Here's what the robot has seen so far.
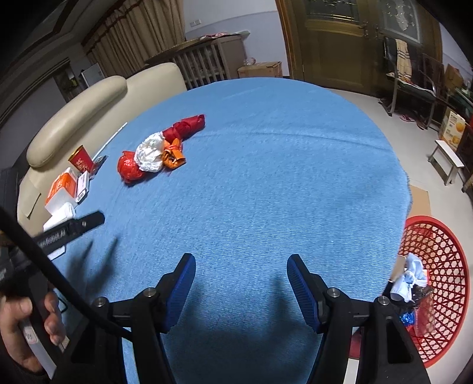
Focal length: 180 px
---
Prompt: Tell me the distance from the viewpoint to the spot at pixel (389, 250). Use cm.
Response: 13.2

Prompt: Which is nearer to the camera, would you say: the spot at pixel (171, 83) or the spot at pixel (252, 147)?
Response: spot at pixel (252, 147)

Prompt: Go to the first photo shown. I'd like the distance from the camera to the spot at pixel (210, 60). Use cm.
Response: 149.6

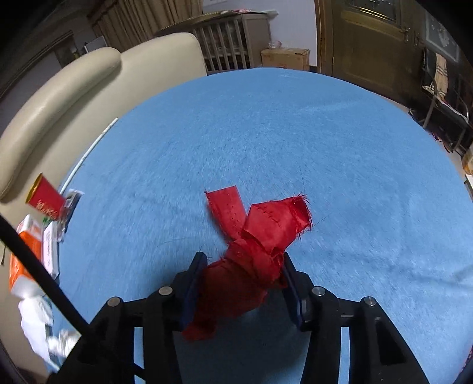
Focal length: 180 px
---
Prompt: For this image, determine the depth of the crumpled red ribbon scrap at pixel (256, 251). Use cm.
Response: 9.4

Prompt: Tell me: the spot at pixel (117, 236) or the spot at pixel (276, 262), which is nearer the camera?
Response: spot at pixel (276, 262)

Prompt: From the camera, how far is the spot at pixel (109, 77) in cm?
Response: 29.4

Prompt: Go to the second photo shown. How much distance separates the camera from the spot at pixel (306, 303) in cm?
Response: 6.5

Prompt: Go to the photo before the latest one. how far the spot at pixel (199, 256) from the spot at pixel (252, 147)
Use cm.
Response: 17.7

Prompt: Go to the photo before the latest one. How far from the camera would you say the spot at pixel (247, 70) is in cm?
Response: 166.4

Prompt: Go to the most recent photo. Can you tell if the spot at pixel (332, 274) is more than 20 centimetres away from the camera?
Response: no

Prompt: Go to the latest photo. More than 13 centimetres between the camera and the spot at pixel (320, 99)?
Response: yes

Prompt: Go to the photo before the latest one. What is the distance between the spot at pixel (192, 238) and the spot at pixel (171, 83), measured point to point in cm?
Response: 91.8

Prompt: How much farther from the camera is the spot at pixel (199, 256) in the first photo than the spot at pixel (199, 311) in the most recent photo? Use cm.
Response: 9.3

